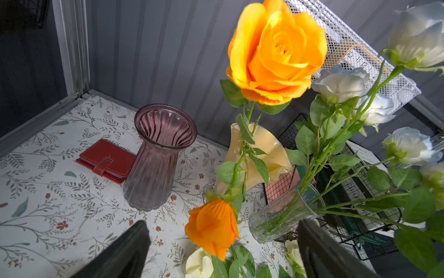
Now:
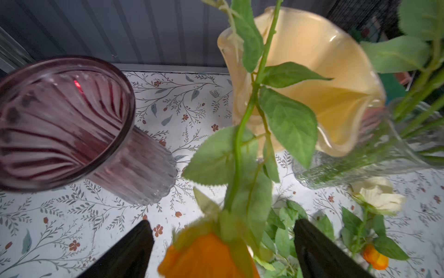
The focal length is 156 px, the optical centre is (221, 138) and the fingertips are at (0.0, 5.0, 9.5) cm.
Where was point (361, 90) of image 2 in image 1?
[283, 165]
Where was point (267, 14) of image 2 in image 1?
[251, 124]
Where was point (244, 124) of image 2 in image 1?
[239, 163]
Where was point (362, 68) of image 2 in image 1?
[284, 157]
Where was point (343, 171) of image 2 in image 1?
[280, 221]
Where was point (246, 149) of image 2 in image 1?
[238, 173]
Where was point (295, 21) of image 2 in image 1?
[261, 132]
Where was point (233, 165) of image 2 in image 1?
[232, 177]
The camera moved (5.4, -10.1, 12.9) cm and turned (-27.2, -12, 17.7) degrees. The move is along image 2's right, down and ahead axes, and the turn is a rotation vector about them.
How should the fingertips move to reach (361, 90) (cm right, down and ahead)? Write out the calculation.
Same point in image 1: (283, 165)
Lens distortion: small
Without the rotation = (283, 165) rotated by (27.2, 12, -17.7) degrees = (325, 58)
Parallax in x = 325 - 361 = -36 px
Pixels from centre = 325 - 221 = 104 px
Depth = (focal length * move right - pixels from centre * move ahead) / parallax = (156 * 5.4 - 104 * 12.9) / (-36) = (842.4 - 1341.6) / (-36) = -499.2 / (-36) = 13.9 cm
Right of the camera: about 12.5 cm
Down from the camera: about -4.0 cm
From the fingertips = (right, down, depth) - fingertips = (12.5, -4.0, 13.9) - (0.0, 5.0, 9.5) = (12.5, -9.0, 4.4) cm
If I closed now, would that point be between the fingertips? no
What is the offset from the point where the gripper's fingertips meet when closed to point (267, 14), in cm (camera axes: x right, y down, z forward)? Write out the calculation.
Same point in image 1: (251, 124)
Lens distortion: small
Without the rotation = (251, 124) rotated by (27.2, 12, -17.7) degrees = (276, 18)
Parallax in x = 276 - 267 = 9 px, too small to triangulate
Estimated depth: about 14.6 cm
Right of the camera: about 4.3 cm
Down from the camera: about -10.9 cm
From the fingertips = (right, down, depth) - fingertips = (4.3, -10.9, 14.6) - (0.0, 5.0, 9.5) = (4.3, -15.9, 5.1) cm
If I closed now, would that point be between the fingertips? no
